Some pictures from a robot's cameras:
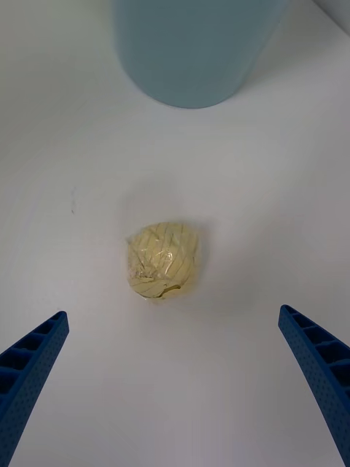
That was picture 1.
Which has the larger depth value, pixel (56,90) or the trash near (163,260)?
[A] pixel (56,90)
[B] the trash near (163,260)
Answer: [A] pixel (56,90)
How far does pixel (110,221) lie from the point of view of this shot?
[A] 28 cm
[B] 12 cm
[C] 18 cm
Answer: [A] 28 cm
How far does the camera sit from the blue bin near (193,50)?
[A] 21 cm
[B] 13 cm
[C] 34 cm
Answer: [A] 21 cm
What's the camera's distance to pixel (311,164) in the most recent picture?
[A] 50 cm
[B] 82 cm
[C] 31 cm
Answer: [C] 31 cm
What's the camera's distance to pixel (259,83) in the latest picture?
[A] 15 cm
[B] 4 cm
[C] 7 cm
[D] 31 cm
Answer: [D] 31 cm
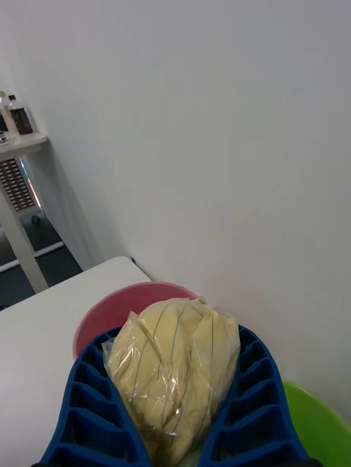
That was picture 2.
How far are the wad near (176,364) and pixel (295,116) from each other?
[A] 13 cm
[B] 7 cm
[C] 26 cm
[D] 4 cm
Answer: [C] 26 cm
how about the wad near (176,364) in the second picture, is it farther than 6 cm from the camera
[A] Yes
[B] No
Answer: [A] Yes
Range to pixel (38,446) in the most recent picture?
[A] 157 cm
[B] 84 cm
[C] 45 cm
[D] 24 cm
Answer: [C] 45 cm
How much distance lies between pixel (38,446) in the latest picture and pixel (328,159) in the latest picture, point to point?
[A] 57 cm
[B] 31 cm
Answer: [A] 57 cm
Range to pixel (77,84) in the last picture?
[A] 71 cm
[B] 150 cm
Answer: [A] 71 cm
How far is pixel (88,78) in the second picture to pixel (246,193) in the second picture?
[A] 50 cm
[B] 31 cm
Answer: [A] 50 cm
